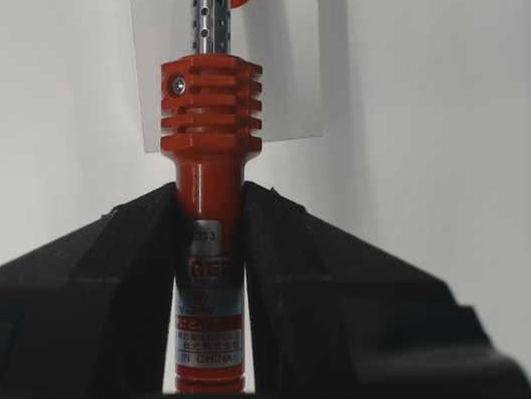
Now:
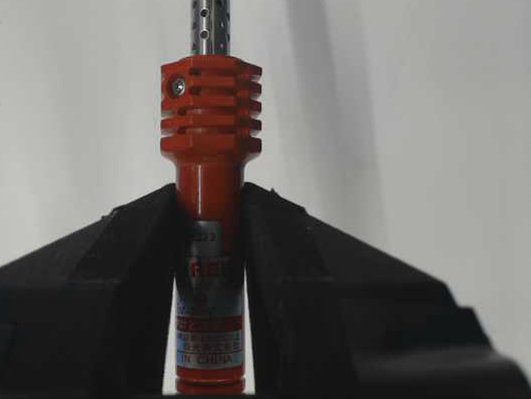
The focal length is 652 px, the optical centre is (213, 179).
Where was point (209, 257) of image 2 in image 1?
moved
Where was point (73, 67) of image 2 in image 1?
hidden
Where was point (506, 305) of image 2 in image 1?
out of view
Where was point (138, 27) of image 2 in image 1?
hidden
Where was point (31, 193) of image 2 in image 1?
hidden
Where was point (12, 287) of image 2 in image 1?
on the gripper
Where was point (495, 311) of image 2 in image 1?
out of view
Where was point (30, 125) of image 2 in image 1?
hidden
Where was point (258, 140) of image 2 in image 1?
on the gripper
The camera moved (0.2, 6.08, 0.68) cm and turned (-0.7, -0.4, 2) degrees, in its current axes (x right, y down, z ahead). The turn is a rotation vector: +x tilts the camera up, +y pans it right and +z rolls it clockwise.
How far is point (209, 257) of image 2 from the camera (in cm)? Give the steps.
Same point in image 1: it moved, so can't triangulate
Depth ~ 14.7 cm
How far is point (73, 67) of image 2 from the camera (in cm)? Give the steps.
Same point in image 1: hidden, so can't triangulate
Depth ~ 21.1 cm
